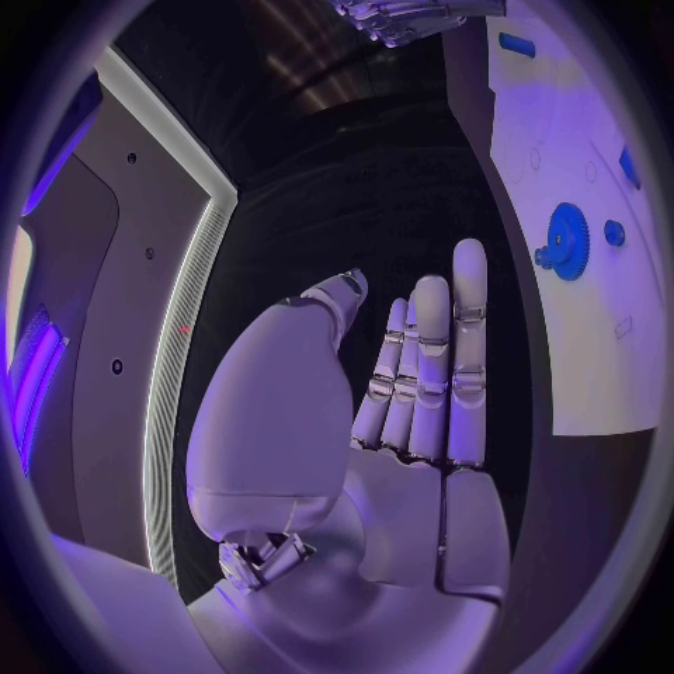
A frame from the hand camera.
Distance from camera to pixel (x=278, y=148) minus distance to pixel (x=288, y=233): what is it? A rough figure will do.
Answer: 17 centimetres.
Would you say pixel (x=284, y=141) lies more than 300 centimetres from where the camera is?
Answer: No.
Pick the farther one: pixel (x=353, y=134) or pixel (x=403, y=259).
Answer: Pixel (x=353, y=134).
